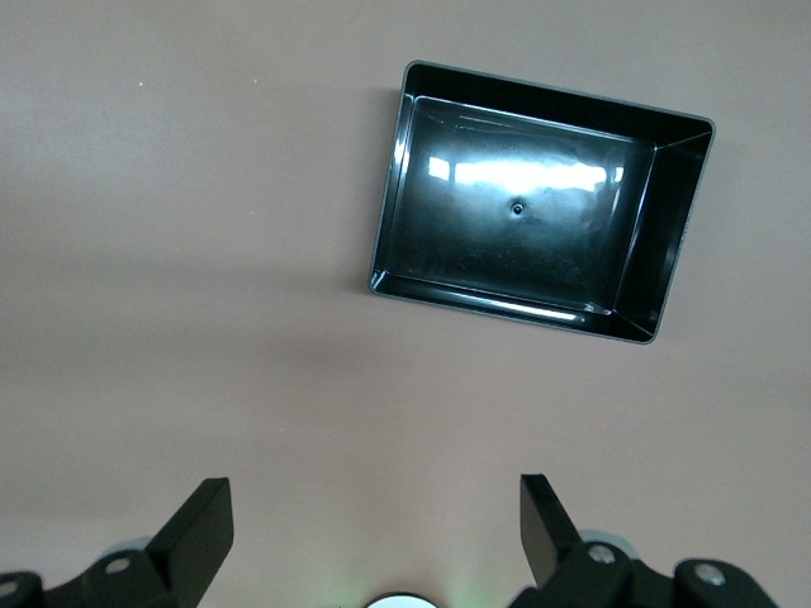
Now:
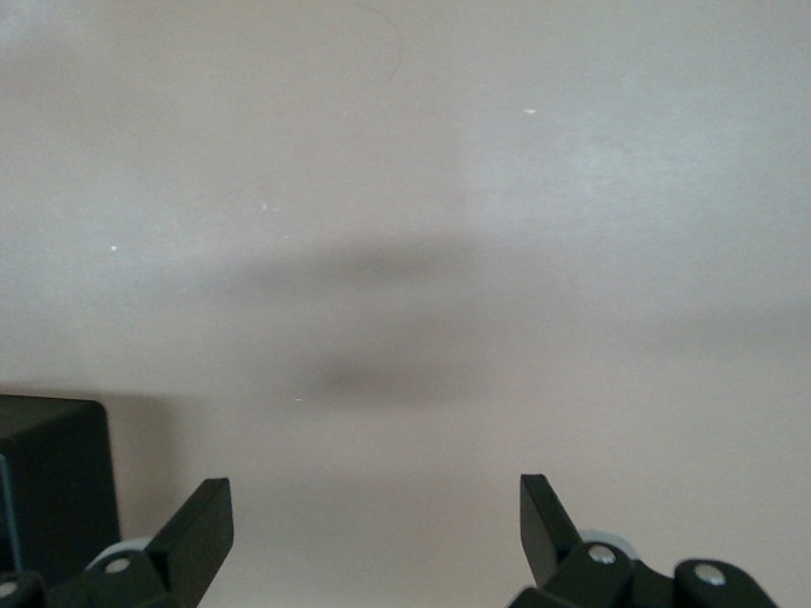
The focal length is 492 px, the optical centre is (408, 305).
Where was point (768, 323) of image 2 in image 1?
[533, 211]
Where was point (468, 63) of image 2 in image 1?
[398, 24]
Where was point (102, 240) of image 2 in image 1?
[132, 76]
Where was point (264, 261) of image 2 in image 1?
[248, 116]
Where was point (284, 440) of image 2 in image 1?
[237, 239]
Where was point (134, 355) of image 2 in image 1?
[139, 163]
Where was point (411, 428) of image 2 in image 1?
[322, 242]
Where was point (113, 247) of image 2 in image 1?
[140, 83]
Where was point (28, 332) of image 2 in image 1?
[57, 131]
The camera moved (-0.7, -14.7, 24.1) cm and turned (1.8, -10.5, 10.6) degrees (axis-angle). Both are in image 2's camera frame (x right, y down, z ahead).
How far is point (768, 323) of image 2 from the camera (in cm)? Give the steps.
Match in image 1: (533, 211)
Lens distortion: small
With the camera's turn undone = (533, 211) rotated by (-1.8, 10.5, -10.6) degrees = (613, 190)
Shift in x = 613 − 768 = -155 px
Pixels from centre = 613 − 408 = 205 px
Depth = (focal length × move right − pixels from centre × move ahead) / shift = (492 × (-0.7) − 205 × 24.1) / (-155) = (-344.4 − 4940.5) / (-155) = -5284.9 / (-155) = 34.1 cm
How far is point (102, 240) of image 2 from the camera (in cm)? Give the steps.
Match in image 1: (132, 76)
Lens distortion: small
With the camera's turn undone = (132, 76) rotated by (-1.8, 10.5, -10.6) degrees = (211, 154)
Shift in x = 211 − 102 = 109 px
Pixels from centre = 211 − 408 = -197 px
Depth = (focal length × move right − pixels from centre × move ahead) / shift = (492 × (-0.7) − (-197) × 24.1) / 109 = (-344.4 − (-4747.7)) / 109 = 4403.3 / 109 = 40.4 cm
